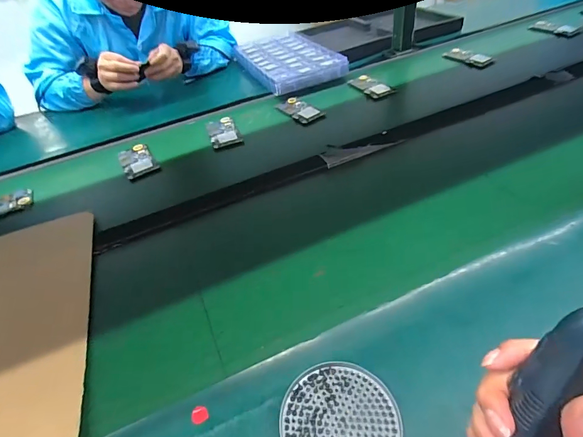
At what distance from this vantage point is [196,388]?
407mm

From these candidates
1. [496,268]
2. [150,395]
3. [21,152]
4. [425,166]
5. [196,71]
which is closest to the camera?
[150,395]

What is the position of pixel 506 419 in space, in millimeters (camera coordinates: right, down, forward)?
(134, 125, 227)

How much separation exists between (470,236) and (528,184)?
0.477 ft

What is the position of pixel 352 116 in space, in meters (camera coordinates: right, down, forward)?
(0.147, -0.246, 0.871)

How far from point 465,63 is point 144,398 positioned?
102.0 centimetres

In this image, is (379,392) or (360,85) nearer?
(379,392)

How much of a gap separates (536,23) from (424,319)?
3.624ft

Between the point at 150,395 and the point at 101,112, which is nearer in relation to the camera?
the point at 150,395

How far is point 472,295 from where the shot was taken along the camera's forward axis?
0.445m

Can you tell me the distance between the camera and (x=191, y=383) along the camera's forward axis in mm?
412

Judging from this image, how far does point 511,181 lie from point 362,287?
0.979 ft

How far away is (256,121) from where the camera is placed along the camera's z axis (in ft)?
2.693

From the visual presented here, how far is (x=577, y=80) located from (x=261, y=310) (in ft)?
2.719

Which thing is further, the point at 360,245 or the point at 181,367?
the point at 360,245

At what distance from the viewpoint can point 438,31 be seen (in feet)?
3.659

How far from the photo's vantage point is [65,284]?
1.874 ft

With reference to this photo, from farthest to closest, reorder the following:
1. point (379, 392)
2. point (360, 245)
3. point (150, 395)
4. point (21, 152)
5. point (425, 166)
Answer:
point (21, 152), point (425, 166), point (360, 245), point (150, 395), point (379, 392)

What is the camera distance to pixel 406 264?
0.516 m

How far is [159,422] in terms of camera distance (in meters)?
0.382

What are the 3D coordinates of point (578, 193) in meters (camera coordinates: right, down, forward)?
(0.425, -0.037, 0.539)

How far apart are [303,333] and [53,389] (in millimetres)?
359

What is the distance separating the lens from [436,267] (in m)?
0.505
